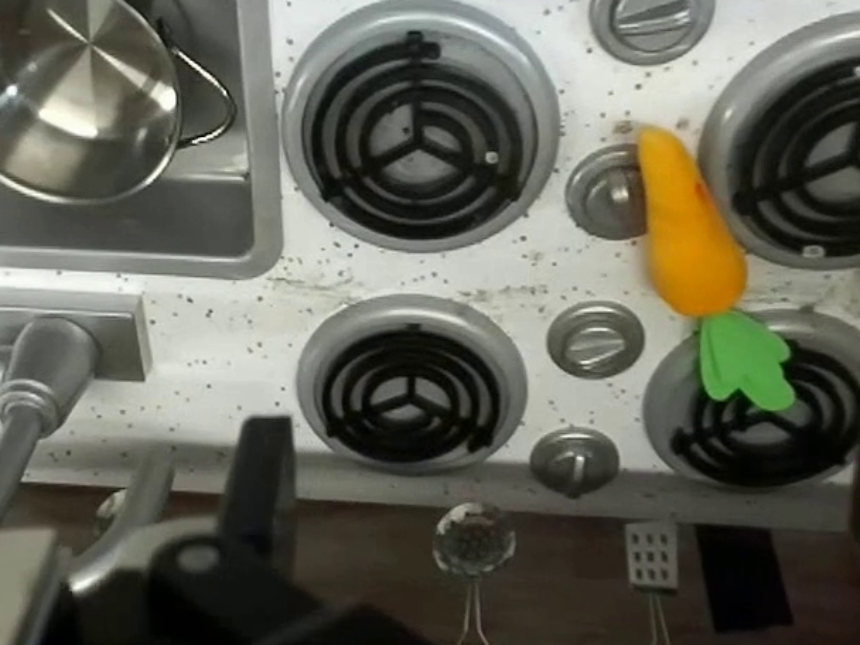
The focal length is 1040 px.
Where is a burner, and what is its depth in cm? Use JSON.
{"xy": [409, 361], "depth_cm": 57.9}
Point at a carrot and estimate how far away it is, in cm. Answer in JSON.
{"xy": [692, 251], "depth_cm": 49.1}
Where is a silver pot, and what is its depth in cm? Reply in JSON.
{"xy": [51, 78], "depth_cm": 52.4}
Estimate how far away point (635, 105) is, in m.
0.49
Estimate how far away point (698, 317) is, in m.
0.52
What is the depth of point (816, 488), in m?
0.62
